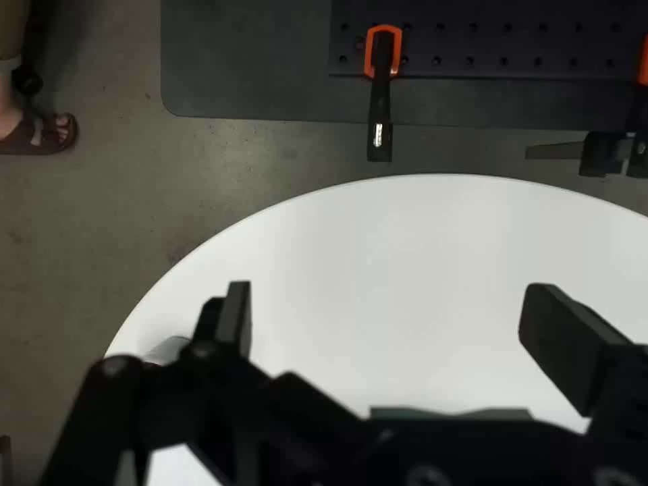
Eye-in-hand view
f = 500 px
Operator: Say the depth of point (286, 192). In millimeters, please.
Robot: Point (286, 192) sits about 1330 millimeters away.
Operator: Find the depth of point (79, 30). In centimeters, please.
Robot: Roughly 132.9 centimeters from the viewpoint.
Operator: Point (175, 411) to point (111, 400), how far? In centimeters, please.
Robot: Somewhere around 1.9 centimeters.
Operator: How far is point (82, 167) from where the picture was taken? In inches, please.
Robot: Roughly 55.4 inches from the viewpoint.
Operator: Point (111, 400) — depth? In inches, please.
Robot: It's about 3.8 inches away.
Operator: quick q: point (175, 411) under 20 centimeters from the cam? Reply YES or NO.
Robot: YES
